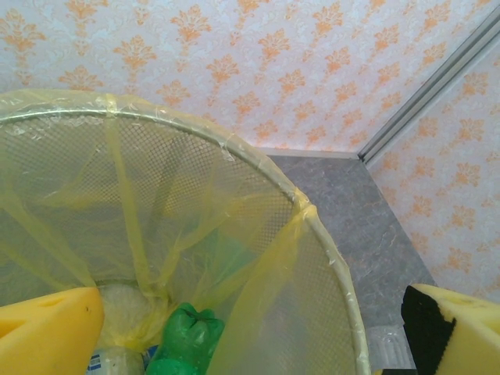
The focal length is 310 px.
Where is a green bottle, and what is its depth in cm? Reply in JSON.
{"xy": [183, 336], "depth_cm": 30.2}
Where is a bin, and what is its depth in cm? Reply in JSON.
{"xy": [328, 258], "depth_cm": 20.0}
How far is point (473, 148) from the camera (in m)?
0.64
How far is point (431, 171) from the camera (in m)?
0.72
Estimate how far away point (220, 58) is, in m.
0.50
